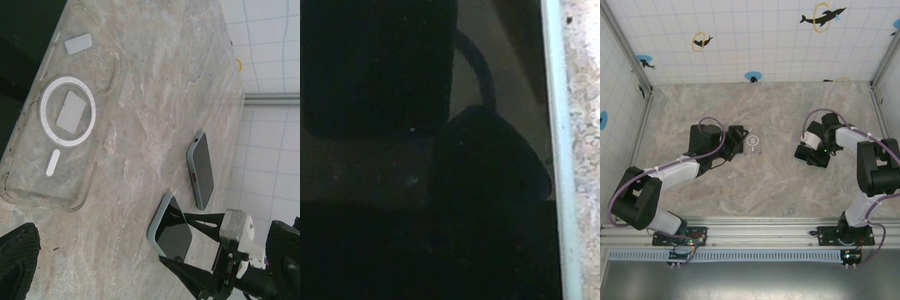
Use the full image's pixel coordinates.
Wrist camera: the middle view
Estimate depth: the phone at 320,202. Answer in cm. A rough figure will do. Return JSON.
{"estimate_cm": 8}
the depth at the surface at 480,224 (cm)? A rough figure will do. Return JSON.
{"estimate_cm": 9}
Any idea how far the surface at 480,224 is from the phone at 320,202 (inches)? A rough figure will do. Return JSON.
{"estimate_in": 1}
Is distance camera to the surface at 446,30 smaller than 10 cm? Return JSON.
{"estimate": true}
